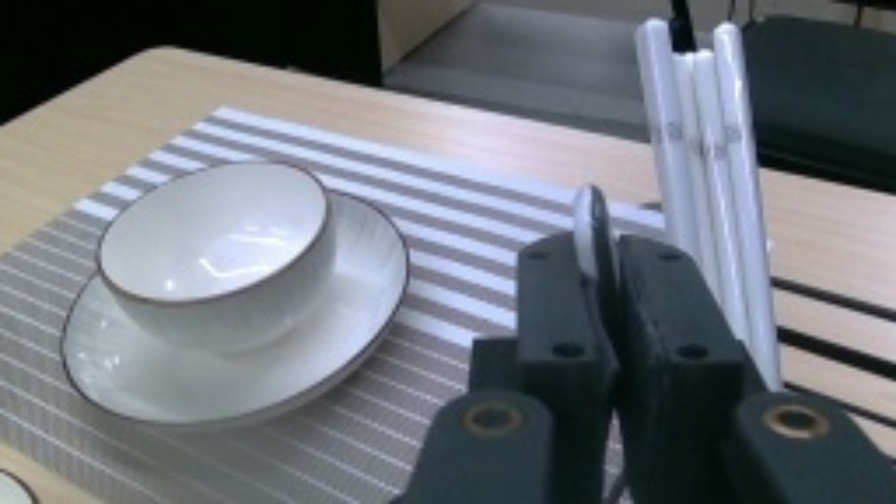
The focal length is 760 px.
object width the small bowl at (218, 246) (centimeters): 11
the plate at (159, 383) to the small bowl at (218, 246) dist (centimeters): 8
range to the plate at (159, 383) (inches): 15
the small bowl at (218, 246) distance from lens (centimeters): 42
